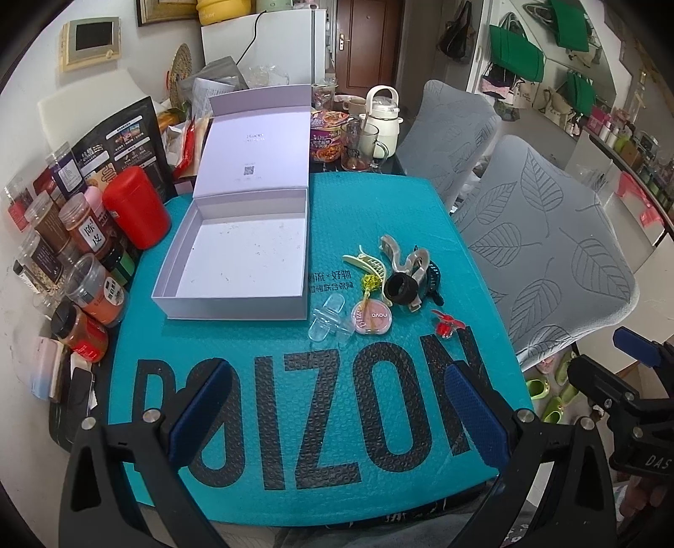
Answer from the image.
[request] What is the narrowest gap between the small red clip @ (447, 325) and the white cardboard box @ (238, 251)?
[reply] 17 centimetres.
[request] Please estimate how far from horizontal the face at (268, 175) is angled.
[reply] 27°.
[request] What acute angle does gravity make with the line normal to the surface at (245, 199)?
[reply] 86°.
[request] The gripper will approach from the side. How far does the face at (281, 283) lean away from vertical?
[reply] 89°.
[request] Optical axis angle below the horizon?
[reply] 53°.
